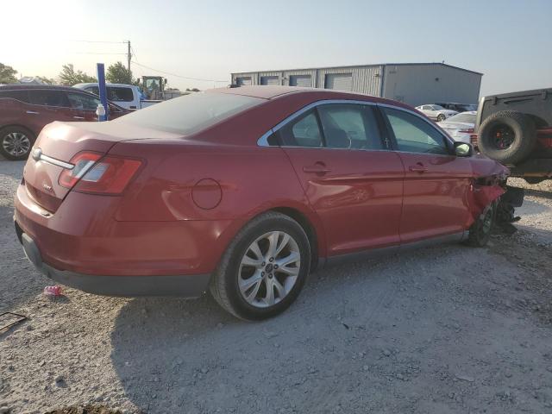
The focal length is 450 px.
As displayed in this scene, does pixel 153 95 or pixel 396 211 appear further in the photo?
pixel 153 95

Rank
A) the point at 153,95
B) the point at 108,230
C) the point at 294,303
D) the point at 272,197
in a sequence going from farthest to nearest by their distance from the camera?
the point at 153,95
the point at 294,303
the point at 272,197
the point at 108,230

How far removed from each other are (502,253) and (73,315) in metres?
4.26

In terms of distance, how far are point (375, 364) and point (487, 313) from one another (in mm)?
1271

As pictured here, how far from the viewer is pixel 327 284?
377 centimetres

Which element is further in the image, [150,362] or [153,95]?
[153,95]

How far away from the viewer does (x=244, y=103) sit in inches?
123

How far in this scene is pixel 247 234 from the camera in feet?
9.13

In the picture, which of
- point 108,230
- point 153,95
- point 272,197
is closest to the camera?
point 108,230

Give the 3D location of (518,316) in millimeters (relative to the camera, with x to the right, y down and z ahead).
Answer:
(1842, 828, 3414)

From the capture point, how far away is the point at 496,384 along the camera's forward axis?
2523 millimetres

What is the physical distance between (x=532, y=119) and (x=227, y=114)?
6505mm

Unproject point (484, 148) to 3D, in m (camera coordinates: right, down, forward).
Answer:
(3.76, -1.05, 8.12)

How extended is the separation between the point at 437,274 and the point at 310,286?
1270 mm

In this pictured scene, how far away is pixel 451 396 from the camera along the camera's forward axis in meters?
2.40

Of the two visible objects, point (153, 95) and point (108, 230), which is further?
point (153, 95)

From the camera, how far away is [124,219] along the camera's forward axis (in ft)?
7.86

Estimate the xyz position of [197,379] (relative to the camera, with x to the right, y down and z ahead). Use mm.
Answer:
(-426, 934, 2432)

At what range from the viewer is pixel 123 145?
244 cm

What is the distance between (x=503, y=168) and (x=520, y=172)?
314 cm

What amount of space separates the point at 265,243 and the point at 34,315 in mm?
1613

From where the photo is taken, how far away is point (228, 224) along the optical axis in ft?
8.74

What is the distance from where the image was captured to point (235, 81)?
5231 cm
